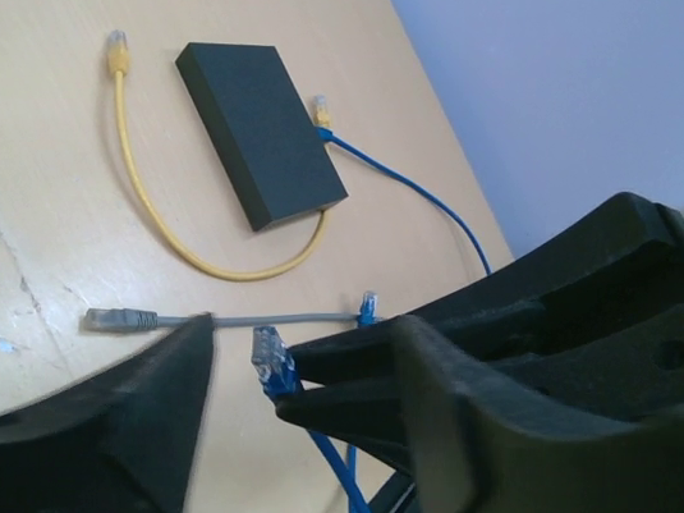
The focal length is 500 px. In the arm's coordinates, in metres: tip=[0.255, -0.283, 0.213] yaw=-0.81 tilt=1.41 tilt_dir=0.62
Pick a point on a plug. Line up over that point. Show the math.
Plug: at (271, 360)
Spot straight below the gripper: (87, 417)
Error right in the image ≈ -0.002 m
Error up in the image ≈ -0.008 m (measured in the arm's xy plane; from this camera angle, the point appears above the landing spot)
Image right, in the arm's axes = (cos(yaw), sin(yaw)) = (cos(-0.81), sin(-0.81)) = (0.689, -0.724)
Image up, in the arm's axes = (-sin(yaw), cos(yaw)) = (0.724, 0.689)
Move = error right × image right + error up × image up = -0.002 × (0.689, -0.724) + (-0.008) × (0.724, 0.689) = (-0.007, -0.004) m
Goal = tip + move = (0.255, -0.283) + (-0.007, -0.004) = (0.248, -0.287) m
Length of the move = √((-0.007)² + (-0.004)²) = 0.008 m
Lined up before moving (within 0.02 m)? 0.008 < 0.02, so yes
